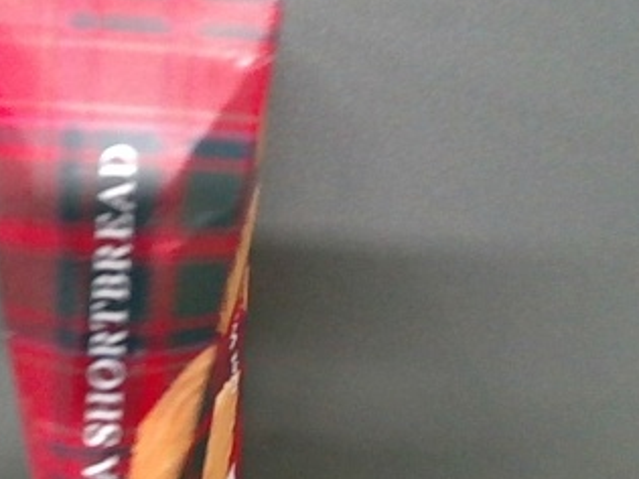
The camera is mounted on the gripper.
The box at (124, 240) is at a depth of 10.8 cm.
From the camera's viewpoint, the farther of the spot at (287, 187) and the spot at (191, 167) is the spot at (287, 187).
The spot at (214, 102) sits 10.7 cm from the camera.
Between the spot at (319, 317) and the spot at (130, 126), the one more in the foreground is the spot at (130, 126).
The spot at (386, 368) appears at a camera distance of 23.2 cm.
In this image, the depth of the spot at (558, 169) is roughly 22.5 cm.
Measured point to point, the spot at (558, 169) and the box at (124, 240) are 15.0 cm apart.
